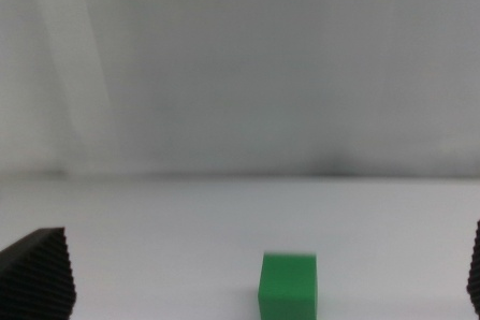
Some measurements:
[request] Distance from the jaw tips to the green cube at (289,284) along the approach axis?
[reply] Around 10.1 in to go.
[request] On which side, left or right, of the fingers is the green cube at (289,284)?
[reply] Right, that's it.
